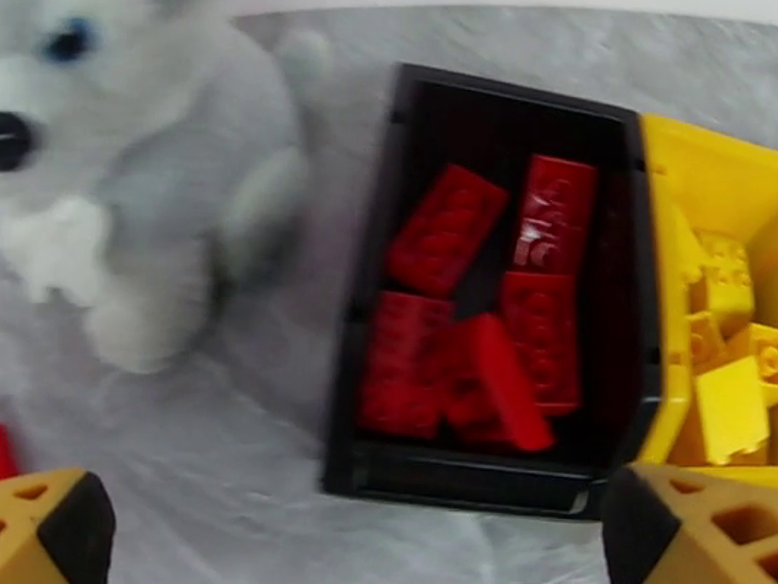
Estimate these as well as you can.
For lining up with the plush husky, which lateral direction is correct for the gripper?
left
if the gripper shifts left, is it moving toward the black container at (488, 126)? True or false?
False
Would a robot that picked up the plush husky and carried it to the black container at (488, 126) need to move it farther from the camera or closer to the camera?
farther
